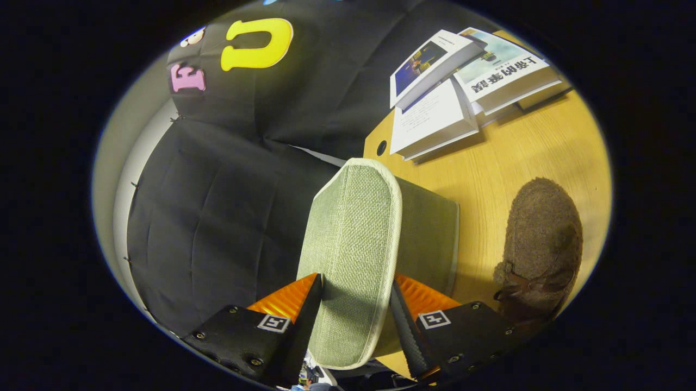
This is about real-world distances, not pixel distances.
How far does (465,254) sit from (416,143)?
205 millimetres

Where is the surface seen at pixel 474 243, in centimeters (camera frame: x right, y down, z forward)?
(15.9, 6.2, 18.9)

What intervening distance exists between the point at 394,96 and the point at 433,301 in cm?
38.9

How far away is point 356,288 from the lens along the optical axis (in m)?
0.120

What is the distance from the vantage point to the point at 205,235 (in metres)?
0.632

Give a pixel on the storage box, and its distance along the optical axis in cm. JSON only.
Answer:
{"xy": [429, 233], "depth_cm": 19.0}

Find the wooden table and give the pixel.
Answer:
(522, 157)

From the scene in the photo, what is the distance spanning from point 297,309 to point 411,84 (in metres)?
0.375

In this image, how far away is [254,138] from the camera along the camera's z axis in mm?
834

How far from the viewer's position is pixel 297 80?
478 mm

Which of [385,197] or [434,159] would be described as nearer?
[385,197]

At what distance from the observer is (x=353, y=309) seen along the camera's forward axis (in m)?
0.114

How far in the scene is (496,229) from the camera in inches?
6.49

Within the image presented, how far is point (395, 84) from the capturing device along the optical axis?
0.311 metres

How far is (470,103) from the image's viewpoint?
0.574ft

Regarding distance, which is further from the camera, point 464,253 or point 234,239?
point 234,239

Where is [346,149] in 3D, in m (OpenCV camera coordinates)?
(-0.040, -0.317, 0.891)

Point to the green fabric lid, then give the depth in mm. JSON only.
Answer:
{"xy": [350, 239], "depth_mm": 136}

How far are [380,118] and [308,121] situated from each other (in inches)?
12.92
